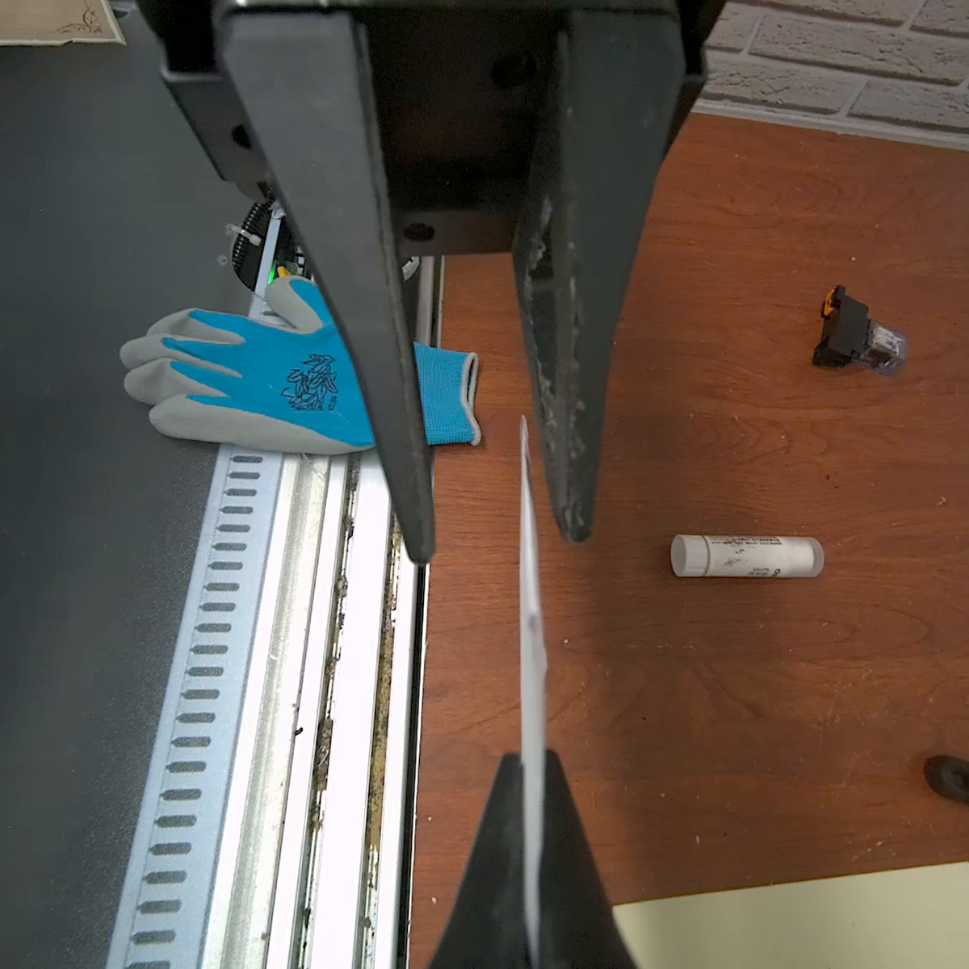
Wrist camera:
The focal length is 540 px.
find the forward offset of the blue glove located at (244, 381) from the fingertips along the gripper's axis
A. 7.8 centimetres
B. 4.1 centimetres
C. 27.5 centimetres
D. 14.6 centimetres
C
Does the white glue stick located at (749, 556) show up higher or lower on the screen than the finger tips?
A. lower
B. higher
B
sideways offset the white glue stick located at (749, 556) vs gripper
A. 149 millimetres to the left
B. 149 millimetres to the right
B
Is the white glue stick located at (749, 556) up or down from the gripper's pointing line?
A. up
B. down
B
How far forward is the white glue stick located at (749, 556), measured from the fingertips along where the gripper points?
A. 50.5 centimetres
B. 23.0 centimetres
B
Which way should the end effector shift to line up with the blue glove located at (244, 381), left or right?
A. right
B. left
B
